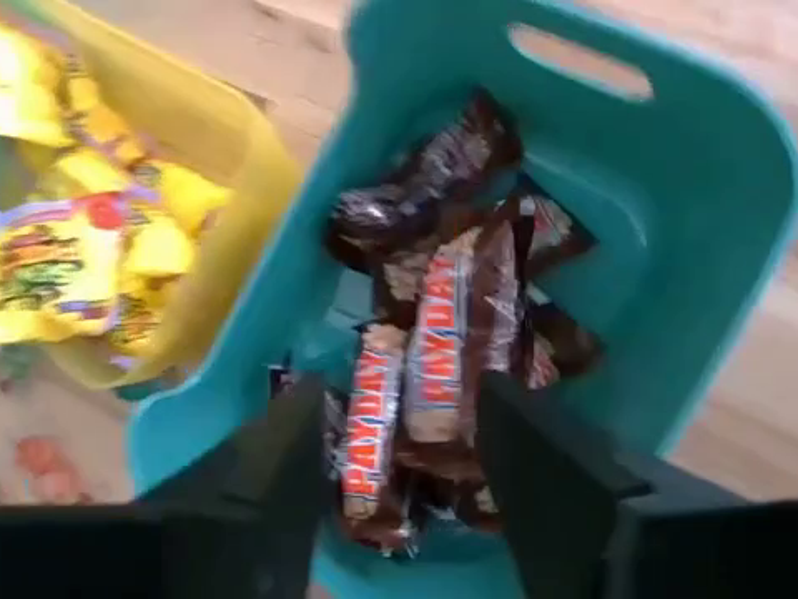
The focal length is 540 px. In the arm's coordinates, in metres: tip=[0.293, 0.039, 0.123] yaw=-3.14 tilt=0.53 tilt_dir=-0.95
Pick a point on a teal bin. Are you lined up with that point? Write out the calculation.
Teal bin: pixel (670, 167)
Going straight down, the gripper lands at: (465, 368)
Gap right in the picture ≈ 0.069 m
Gap up in the picture ≈ 0.070 m
Picture right, in the arm's axes = (cos(yaw), sin(yaw)) = (cos(-3.14), sin(-3.14)) = (-1.000, -0.002)
Picture up, in the arm's axes = (-sin(yaw), cos(yaw)) = (0.002, -1.000)
Move = gap right × picture right + gap up × picture up = 0.069 × (-1.000, -0.002) + 0.070 × (0.002, -1.000) = (-0.069, -0.070) m
Target = tip + move = (0.293, 0.039) + (-0.069, -0.070) = (0.224, -0.031) m
Length of the move = √((-0.069)² + (-0.070)²) = 0.098 m
Lined up (within 0.02 m)? 0.098 ≥ 0.02, so no
